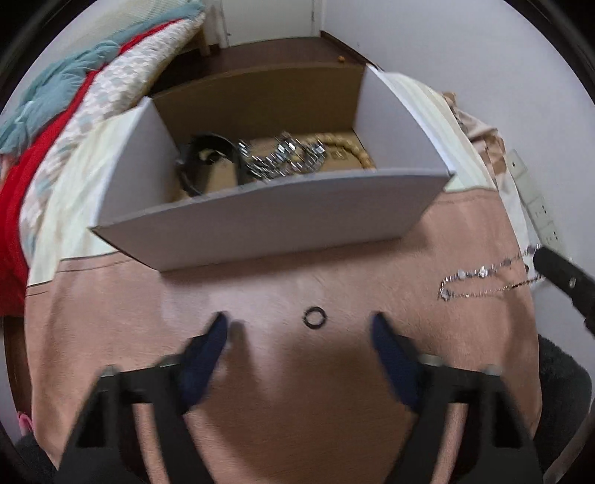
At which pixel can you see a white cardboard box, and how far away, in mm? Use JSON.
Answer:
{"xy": [283, 223], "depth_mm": 108}

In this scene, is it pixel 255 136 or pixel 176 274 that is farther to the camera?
pixel 255 136

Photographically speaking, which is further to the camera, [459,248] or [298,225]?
[459,248]

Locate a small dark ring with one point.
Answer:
(315,317)

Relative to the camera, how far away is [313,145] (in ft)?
0.57

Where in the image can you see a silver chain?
(279,160)

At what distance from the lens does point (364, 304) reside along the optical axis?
0.439ft

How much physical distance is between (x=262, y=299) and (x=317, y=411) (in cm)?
7.7

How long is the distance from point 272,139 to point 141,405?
239 mm

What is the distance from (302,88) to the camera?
0.14 meters

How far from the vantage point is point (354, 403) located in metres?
0.11

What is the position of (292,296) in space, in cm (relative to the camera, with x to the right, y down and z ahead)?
(-0.4, 2.7, 13.6)

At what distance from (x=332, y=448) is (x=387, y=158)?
198 millimetres

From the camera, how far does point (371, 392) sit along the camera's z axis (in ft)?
0.37

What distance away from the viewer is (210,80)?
0.12 metres

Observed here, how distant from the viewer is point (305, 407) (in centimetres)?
11.1

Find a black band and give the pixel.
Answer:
(201, 164)

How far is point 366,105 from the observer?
150 mm

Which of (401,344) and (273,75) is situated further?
(273,75)

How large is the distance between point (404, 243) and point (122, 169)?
191 millimetres

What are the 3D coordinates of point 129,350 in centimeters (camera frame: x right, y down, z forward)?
(-12.1, 6.9, 11.8)
